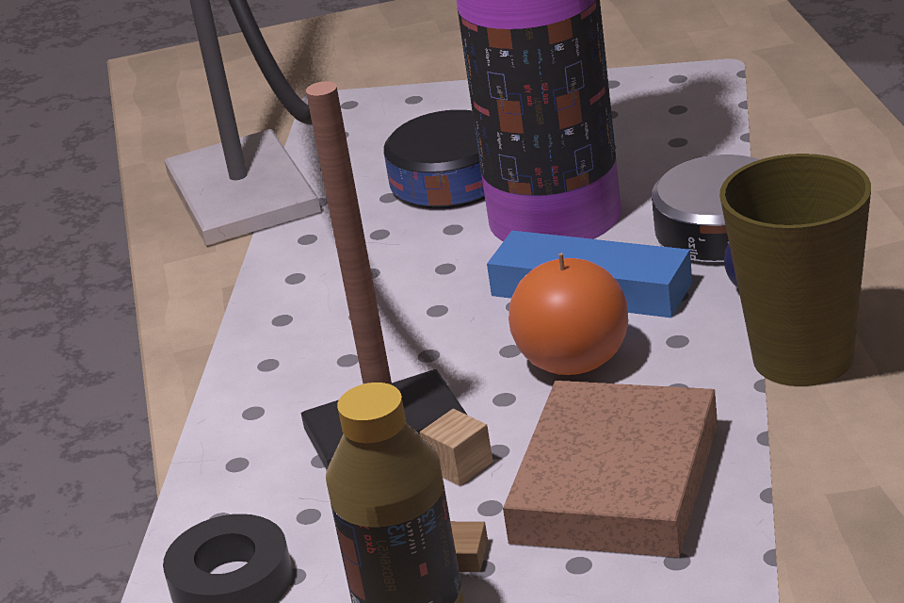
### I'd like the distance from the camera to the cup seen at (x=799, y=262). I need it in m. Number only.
1.028

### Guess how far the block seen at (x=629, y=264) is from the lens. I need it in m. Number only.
1.171

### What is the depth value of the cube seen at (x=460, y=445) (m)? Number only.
1.037

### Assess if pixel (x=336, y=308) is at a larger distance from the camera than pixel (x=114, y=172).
No.

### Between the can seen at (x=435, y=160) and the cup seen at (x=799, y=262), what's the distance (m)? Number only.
0.337

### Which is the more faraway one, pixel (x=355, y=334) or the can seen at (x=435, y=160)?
can seen at (x=435, y=160)

